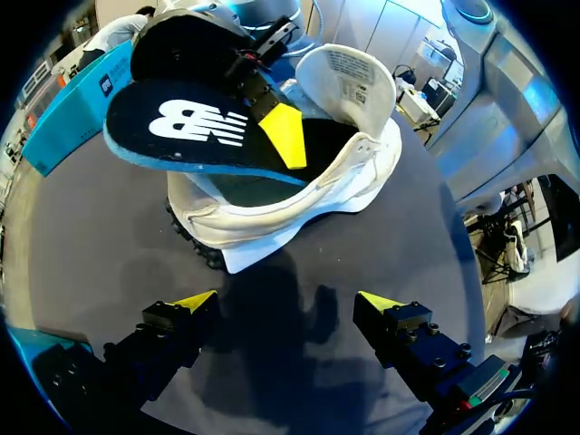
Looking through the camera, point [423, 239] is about 218 millimeters away.
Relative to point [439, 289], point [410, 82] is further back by 1332 millimeters.
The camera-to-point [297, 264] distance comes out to 189 millimeters.
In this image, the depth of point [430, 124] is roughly 1538 millimeters.
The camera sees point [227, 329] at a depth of 158 millimeters.
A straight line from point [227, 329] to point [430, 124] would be 2498 millimeters long.
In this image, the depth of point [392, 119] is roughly 307 millimeters.
